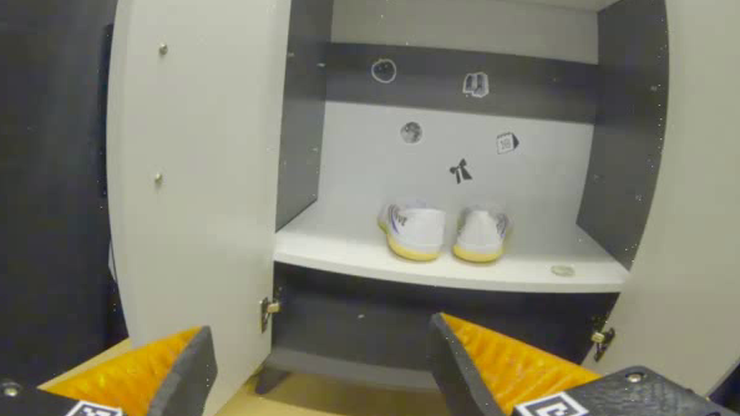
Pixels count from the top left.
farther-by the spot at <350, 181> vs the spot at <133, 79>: 58.6cm
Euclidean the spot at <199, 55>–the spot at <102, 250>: 106.5cm
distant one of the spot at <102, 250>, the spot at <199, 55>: the spot at <102, 250>
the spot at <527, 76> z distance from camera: 66.9cm
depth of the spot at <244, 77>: 35.7cm
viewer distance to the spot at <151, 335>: 28.0cm
